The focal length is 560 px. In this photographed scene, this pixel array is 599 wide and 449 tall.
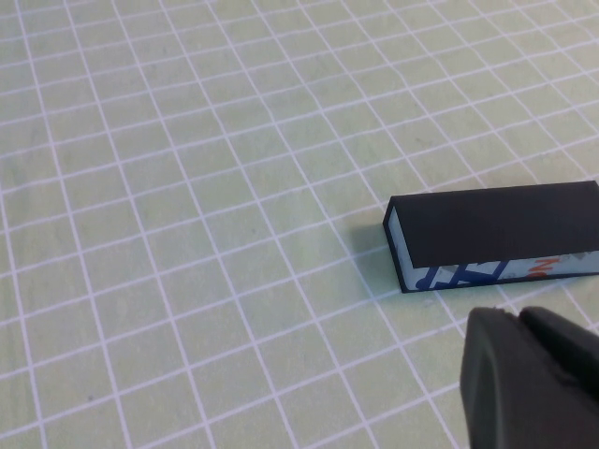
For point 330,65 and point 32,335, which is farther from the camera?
point 330,65

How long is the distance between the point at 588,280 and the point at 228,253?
0.280 m

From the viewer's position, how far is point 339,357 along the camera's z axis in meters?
0.397

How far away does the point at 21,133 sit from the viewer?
1.636 ft

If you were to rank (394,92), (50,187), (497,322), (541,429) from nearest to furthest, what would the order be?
(541,429) → (497,322) → (50,187) → (394,92)

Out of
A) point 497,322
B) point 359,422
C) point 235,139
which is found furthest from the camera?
point 235,139

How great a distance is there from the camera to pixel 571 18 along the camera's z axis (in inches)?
25.26

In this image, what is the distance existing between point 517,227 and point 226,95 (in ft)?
0.944

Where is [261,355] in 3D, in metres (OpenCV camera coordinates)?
(-0.024, 0.086, 0.394)

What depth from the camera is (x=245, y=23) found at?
1.980 feet

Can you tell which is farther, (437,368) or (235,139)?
(235,139)

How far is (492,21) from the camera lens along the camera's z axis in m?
0.629

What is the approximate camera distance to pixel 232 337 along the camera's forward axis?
0.401 meters

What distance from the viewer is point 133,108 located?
0.523 metres

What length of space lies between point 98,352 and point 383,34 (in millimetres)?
430

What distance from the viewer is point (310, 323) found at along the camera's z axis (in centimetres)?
41.1

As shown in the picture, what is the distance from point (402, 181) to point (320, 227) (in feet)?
0.293

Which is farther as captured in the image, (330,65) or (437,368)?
(330,65)

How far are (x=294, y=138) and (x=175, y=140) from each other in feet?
0.348

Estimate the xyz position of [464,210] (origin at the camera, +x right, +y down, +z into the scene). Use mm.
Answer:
(127, -16, 427)

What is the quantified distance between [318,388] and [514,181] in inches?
10.17

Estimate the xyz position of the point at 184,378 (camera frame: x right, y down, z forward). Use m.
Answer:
(-0.075, 0.099, 0.383)

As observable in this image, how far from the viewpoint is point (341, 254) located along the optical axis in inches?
17.54
